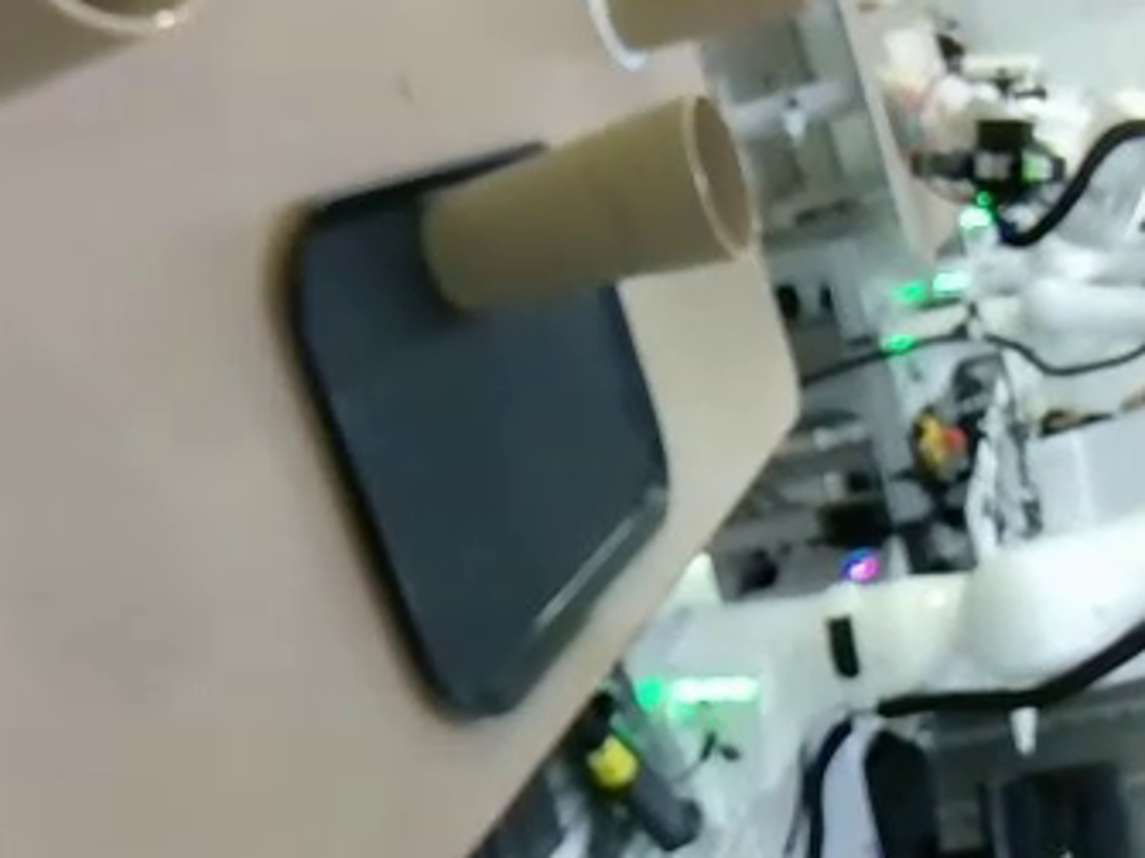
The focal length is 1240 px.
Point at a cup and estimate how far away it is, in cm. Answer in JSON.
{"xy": [647, 196], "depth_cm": 56.6}
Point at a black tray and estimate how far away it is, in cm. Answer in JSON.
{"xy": [493, 435], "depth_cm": 65.7}
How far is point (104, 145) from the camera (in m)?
0.435
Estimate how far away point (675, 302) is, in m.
0.950
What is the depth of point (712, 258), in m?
0.581
